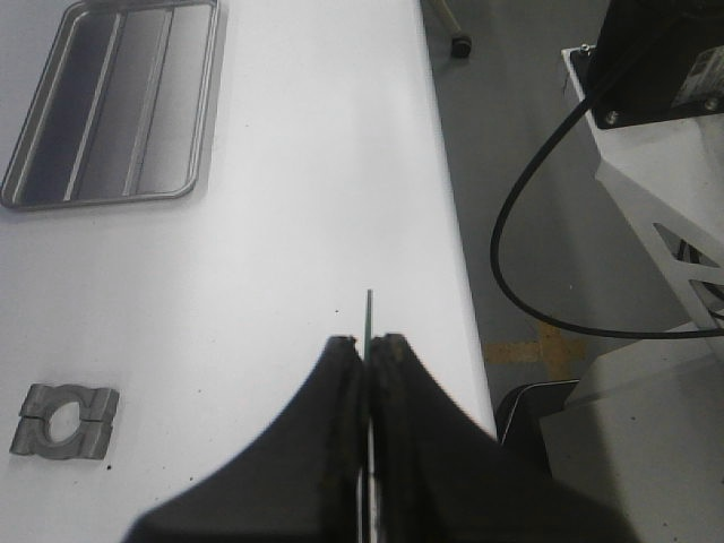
Is the tray at pixel x=136, y=102 out past 80 centimeters from the camera? (yes/no) no
dist the tray at pixel x=136, y=102 to point x=301, y=397, in centimeters? ~42.7 centimeters
Point x=301, y=397 is further than point x=322, y=470 by how much, in centimeters? ~2.7 centimeters
Guess how far point x=455, y=405 is from the lens. (Unit: centimeters) ~9.0 centimeters
Estimate the true distance between point x=196, y=186 and point x=129, y=347. (Unit: centimeters) ~12.6 centimeters
depth from camera for point x=129, y=347
(Unit: centimeters) ~34.7 centimeters
